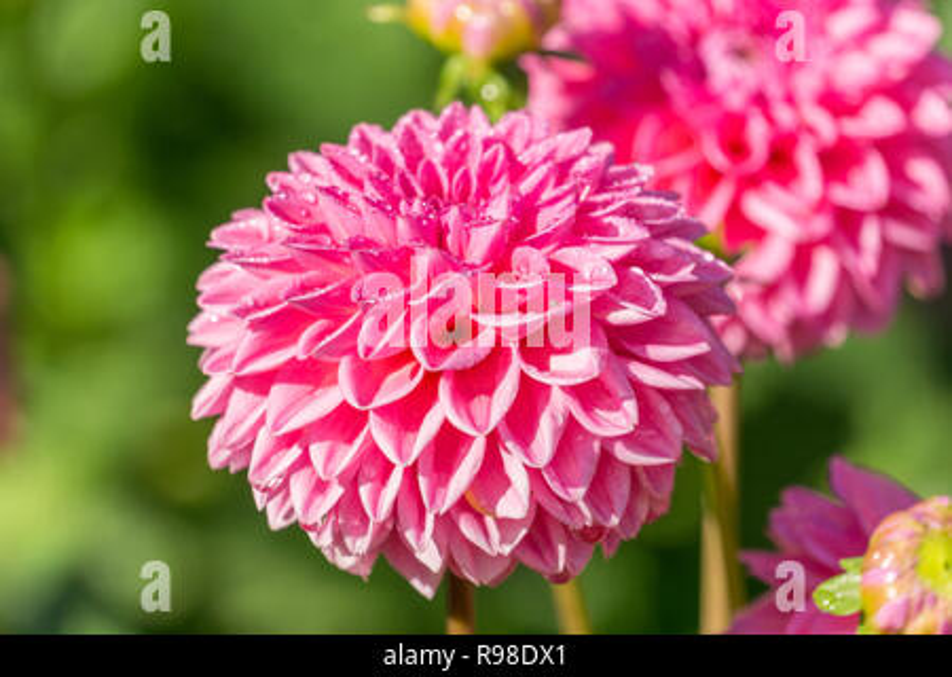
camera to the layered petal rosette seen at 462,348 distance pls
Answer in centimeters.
roughly 38.3 centimetres

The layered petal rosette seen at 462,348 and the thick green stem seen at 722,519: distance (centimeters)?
roughly 11.1 centimetres

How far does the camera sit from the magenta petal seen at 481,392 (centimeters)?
roughly 38.8 centimetres

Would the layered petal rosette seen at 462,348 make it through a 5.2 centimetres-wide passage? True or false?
false

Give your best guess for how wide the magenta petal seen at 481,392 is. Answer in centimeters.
roughly 1.2 centimetres

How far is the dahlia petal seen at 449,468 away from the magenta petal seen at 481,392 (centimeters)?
roughly 1.5 centimetres

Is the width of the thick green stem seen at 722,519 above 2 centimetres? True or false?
false

